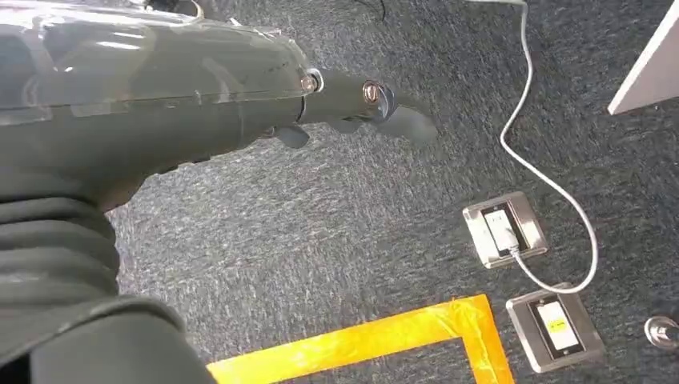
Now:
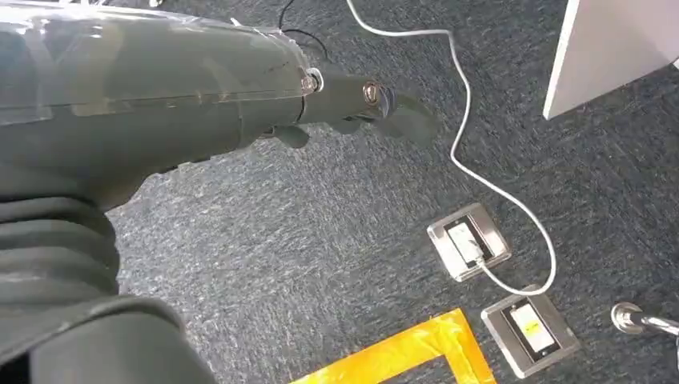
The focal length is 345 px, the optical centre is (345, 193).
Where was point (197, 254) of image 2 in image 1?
[225, 201]
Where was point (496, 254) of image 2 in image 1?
[532, 247]
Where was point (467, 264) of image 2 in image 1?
[499, 252]
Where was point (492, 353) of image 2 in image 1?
[512, 343]
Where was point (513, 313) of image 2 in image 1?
[540, 307]
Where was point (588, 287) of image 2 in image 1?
[625, 295]
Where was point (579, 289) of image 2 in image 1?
[614, 295]
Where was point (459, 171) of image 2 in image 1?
[506, 156]
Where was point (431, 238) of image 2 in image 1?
[466, 220]
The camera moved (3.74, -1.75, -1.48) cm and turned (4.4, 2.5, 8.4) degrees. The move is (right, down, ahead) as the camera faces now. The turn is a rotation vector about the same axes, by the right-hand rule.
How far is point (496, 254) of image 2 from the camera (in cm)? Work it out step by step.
In image 1: (532, 247)
Lens distortion: small
Corrected for the turn = (532, 247) rotated by (-4.4, -2.5, -8.4) degrees = (523, 246)
Shift in x = 523 − 496 = 27 px
Pixels from centre = 523 − 345 = 178 px
Depth = (focal length × move right − pixels from centre × move ahead) ÷ shift = (345 × 3.74 − 178 × (-1.48)) ÷ 27 = (1290.3 − (-263.44)) ÷ 27 = 1553.74 ÷ 27 = 57.5 cm
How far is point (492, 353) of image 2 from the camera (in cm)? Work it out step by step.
In image 1: (512, 343)
Lens distortion: small
Corrected for the turn = (512, 343) rotated by (-4.4, -2.5, -8.4) degrees = (521, 346)
Shift in x = 521 − 492 = 29 px
Pixels from centre = 521 − 345 = 176 px
Depth = (focal length × move right − pixels from centre × move ahead) ÷ shift = (345 × 3.74 − 176 × (-1.48)) ÷ 29 = (1290.3 − (-260.48)) ÷ 29 = 1550.78 ÷ 29 = 53.5 cm
